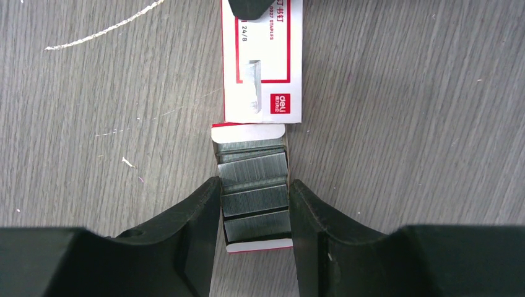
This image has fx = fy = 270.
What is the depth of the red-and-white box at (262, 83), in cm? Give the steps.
Physical size ≈ 5.1 cm
Opposite edges: (262, 16), (262, 122)
Size in pixels = 122 - 16 = 106 px
Distance = focal length × physical size / size in pixels = 270 × 5.1 / 106 = 13.0 cm
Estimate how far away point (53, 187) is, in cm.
15.3
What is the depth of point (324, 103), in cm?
14.5
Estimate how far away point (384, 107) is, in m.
0.15
